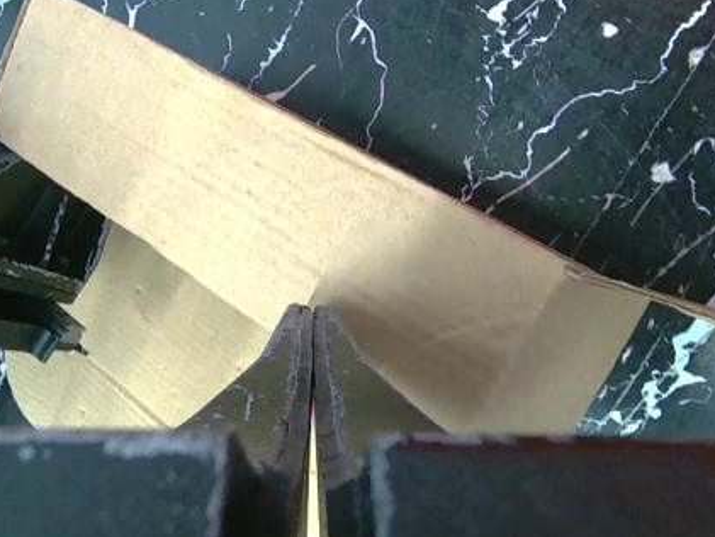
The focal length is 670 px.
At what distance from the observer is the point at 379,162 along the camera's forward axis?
0.151 metres

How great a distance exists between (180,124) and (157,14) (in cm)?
14.7

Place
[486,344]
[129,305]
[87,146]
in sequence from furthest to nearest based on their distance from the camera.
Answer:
[129,305], [87,146], [486,344]

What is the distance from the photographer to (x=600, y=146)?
0.700ft

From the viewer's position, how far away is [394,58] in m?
0.241

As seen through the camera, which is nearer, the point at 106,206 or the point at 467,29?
the point at 106,206

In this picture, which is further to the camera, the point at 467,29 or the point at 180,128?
the point at 467,29

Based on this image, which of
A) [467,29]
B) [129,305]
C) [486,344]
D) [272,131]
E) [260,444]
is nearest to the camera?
[260,444]

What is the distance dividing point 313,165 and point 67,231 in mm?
115

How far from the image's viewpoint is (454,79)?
9.14 inches

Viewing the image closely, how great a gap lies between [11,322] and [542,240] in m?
0.174

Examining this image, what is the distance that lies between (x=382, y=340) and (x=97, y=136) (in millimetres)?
99

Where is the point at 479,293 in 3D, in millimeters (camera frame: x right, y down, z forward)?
(25, 5, 139)

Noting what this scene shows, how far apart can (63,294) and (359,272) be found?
0.421 feet

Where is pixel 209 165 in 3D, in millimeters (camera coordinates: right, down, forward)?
(-37, -26, 166)

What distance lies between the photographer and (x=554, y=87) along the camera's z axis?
219 millimetres

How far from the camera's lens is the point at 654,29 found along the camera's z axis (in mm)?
207

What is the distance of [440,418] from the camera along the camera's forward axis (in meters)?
0.142

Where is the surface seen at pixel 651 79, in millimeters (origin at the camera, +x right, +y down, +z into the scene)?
(91, -59, 207)

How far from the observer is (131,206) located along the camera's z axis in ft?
0.575

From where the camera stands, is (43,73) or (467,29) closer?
(43,73)

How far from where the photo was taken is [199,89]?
0.166 m

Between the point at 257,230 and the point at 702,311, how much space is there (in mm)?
130
